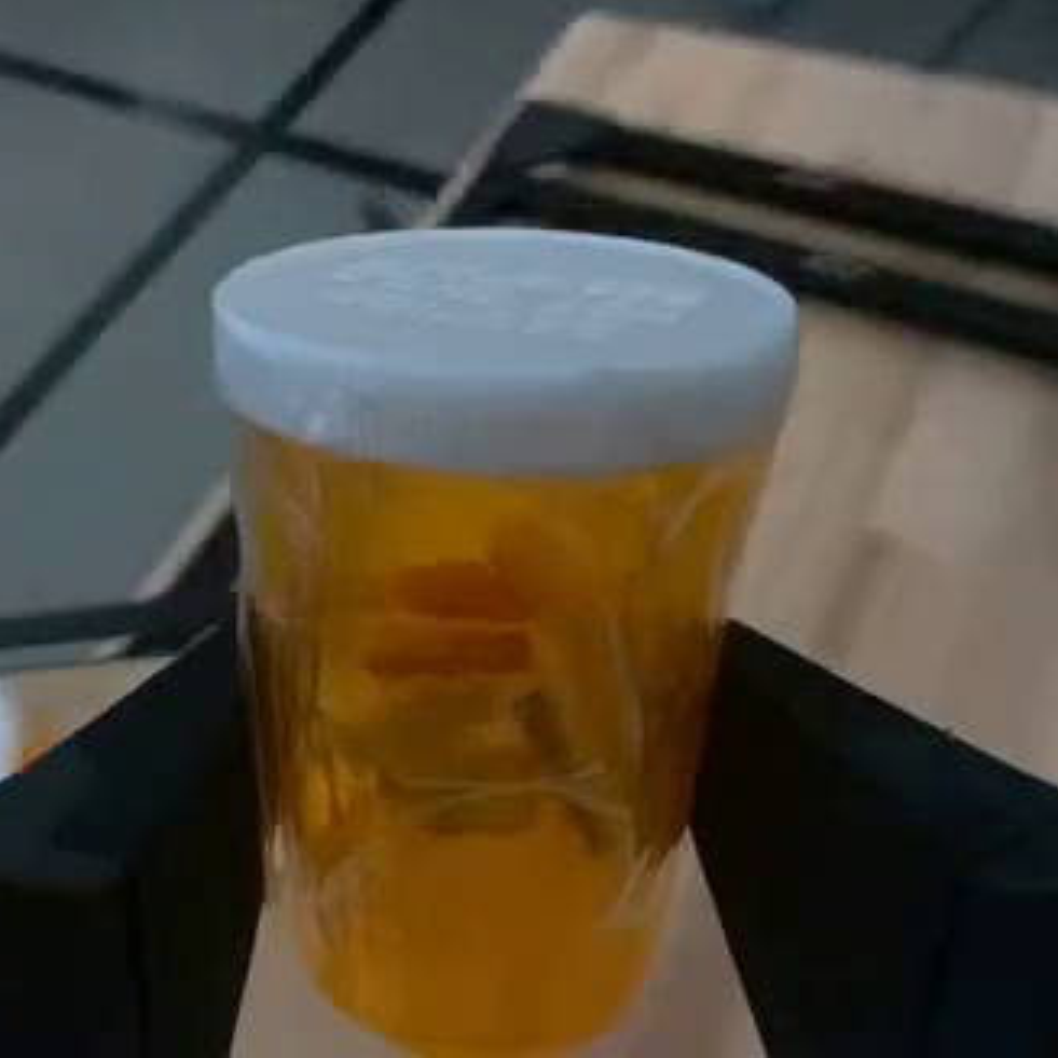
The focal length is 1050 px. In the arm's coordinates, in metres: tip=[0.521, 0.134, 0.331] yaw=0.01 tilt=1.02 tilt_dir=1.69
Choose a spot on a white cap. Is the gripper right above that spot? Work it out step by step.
White cap: at (506, 354)
Where the gripper would land: (488, 667)
Error right in the picture: about 0.006 m
Error up in the picture: about -0.003 m
Picture right, in the arm's axes = (cos(yaw), sin(yaw)) = (cos(0.01), sin(0.01)) = (1.000, 0.010)
Picture up, in the arm's axes = (-sin(yaw), cos(yaw)) = (-0.010, 1.000)
Move = error right * picture right + error up * picture up = 0.006 * (1.000, 0.010) + (-0.003) * (-0.010, 1.000) = (0.006, -0.003) m
New position = tip + move = (0.521, 0.134) + (0.006, -0.003) = (0.527, 0.131) m
Distance to move = sqrt(0.006^2 + (-0.003)^2) = 0.007 m
Lined up (within 0.02 m)? 0.007 < 0.02, so yes
